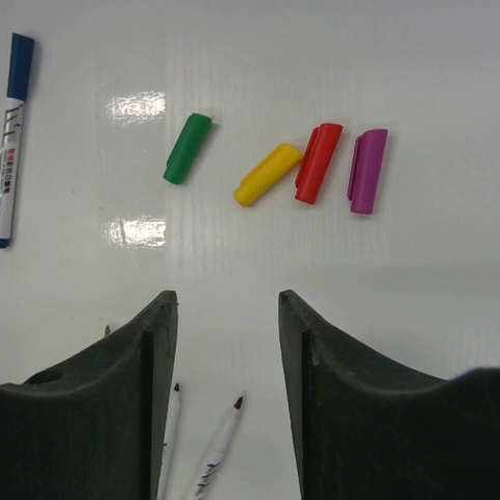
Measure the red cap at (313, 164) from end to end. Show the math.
True size ≈ 4.1 cm
Endpoints: (300, 200), (330, 123)
Size in the image = √((330 - 300)² + (200 - 123)²) = 83 px
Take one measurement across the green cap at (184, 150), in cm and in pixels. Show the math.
True size ≈ 4.1 cm
Endpoints: (169, 182), (203, 115)
Size in the image = √((203 - 169)² + (182 - 115)²) = 75 px
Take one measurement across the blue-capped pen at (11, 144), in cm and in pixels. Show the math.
True size ≈ 13.8 cm
Endpoints: (1, 247), (23, 35)
Size in the image = √((23 - 1)² + (247 - 35)²) = 213 px
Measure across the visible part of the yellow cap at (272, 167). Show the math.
True size ≈ 4.1 cm
Endpoints: (237, 201), (295, 147)
Size in the image = √((295 - 237)² + (201 - 147)²) = 79 px
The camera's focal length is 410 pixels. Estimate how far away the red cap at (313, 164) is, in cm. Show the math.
Depth = focal length · true size / size in the image = 410 · 4.1 / 83 = 20.3 cm
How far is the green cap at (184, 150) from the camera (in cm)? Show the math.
Depth = focal length · true size / size in the image = 410 · 4.1 / 75 = 22.4 cm
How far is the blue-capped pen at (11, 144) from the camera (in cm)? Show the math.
Depth = focal length · true size / size in the image = 410 · 13.8 / 213 = 26.6 cm
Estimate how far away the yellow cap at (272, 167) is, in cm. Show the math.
Depth = focal length · true size / size in the image = 410 · 4.1 / 79 = 21.3 cm
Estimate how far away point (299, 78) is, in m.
0.215
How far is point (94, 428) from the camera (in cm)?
6.4
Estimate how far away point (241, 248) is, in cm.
23.2
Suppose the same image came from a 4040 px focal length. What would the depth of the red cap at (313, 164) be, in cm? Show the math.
Depth = focal length · true size / size in the image = 4040 · 4.1 / 83 = 199.6 cm
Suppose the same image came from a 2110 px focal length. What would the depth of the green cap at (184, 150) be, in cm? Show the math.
Depth = focal length · true size / size in the image = 2110 · 4.1 / 75 = 115.3 cm
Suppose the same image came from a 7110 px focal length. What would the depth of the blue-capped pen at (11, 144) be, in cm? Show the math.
Depth = focal length · true size / size in the image = 7110 · 13.8 / 213 = 460.6 cm
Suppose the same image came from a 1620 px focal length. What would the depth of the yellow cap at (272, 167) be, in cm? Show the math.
Depth = focal length · true size / size in the image = 1620 · 4.1 / 79 = 84.1 cm
